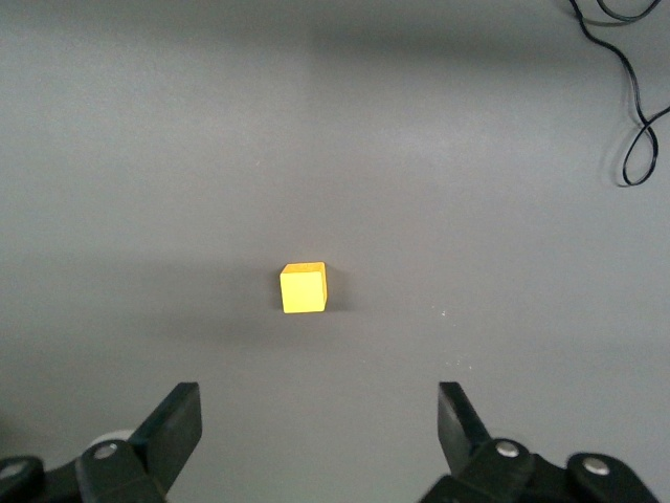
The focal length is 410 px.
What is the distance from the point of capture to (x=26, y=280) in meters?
0.55

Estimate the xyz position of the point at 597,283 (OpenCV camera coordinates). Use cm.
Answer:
(33.8, 4.0, 52.3)

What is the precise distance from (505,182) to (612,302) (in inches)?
8.58

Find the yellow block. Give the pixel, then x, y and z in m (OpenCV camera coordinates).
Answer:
(302, 288), at (-0.043, 0.043, 0.490)

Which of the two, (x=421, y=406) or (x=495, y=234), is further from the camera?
(x=421, y=406)

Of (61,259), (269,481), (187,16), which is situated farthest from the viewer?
(269,481)

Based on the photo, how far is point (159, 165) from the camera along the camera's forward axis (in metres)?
0.51

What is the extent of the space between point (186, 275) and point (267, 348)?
14.8 cm

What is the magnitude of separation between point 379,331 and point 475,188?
0.736 feet

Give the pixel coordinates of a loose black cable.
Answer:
[646, 125]

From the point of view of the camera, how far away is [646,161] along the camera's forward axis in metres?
0.49

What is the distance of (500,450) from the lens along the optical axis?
104 millimetres

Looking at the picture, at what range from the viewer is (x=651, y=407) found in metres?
0.56

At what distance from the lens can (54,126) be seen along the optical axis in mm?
508

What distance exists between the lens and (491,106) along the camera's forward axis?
19.01 inches

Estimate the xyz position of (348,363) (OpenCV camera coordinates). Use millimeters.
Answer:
(14, 152, 560)

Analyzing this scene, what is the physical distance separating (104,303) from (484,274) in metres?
0.52

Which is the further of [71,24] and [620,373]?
[620,373]

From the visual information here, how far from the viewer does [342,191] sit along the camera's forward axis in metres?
0.51
